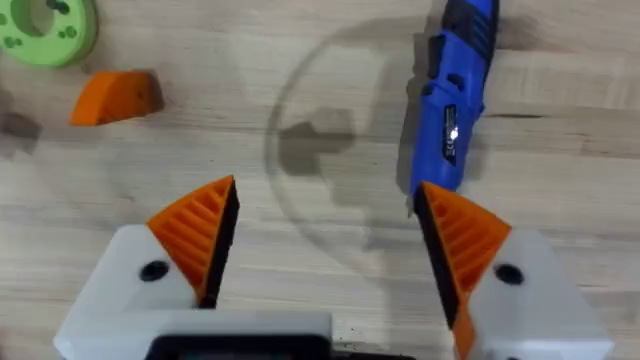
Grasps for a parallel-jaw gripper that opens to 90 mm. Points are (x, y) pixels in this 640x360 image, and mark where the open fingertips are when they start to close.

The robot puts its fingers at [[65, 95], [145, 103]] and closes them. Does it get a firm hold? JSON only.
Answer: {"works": true}

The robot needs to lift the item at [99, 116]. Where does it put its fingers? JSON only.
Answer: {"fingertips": [[101, 69], [107, 130]]}

